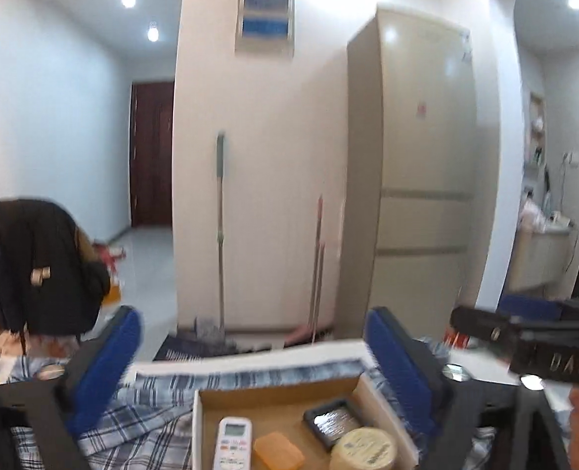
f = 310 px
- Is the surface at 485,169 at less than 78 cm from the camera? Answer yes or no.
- no
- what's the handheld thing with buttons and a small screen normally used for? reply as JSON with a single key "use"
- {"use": "controlling an appliance from a distance"}
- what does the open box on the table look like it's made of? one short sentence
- It looks like it's made of cardboard.
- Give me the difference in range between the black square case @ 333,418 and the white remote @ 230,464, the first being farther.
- I'd say 8.5 cm.
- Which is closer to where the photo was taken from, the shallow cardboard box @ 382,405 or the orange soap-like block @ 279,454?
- It looks like the orange soap-like block is nearer.
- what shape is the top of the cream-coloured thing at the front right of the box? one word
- Round
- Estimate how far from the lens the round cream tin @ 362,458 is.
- Looks like 25.3 cm.
